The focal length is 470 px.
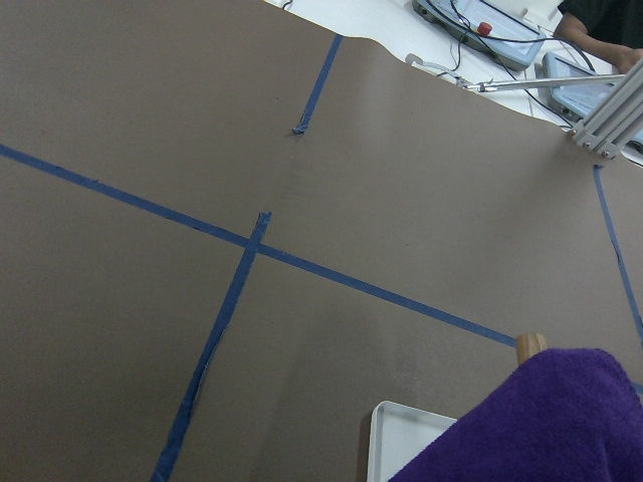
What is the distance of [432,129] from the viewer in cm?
57.9

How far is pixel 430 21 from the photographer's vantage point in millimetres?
1030

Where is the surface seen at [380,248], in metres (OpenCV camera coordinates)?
(0.054, 0.004, 0.432)

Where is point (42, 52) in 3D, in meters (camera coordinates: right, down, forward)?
(-0.266, -0.182, 0.442)

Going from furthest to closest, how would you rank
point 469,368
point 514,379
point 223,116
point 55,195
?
point 223,116 → point 469,368 → point 55,195 → point 514,379

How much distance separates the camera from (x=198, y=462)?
0.281 metres

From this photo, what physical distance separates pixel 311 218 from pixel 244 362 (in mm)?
153

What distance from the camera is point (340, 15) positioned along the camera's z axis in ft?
2.996

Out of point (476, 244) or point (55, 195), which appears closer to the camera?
point (55, 195)

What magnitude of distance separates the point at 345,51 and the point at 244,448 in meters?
0.513

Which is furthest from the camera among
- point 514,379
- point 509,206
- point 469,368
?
point 509,206

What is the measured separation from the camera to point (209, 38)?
0.543m

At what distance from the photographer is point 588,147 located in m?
0.666

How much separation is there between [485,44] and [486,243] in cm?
68.5

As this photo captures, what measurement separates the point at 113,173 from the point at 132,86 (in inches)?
4.60

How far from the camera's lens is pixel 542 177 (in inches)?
23.36

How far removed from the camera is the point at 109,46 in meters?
0.477

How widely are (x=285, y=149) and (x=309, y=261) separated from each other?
0.446 feet

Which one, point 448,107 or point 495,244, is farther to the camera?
point 448,107

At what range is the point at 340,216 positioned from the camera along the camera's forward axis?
440 mm

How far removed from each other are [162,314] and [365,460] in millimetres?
171

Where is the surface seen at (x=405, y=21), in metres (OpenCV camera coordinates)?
(0.177, -0.473, 0.994)

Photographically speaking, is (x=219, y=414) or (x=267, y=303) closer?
(x=219, y=414)
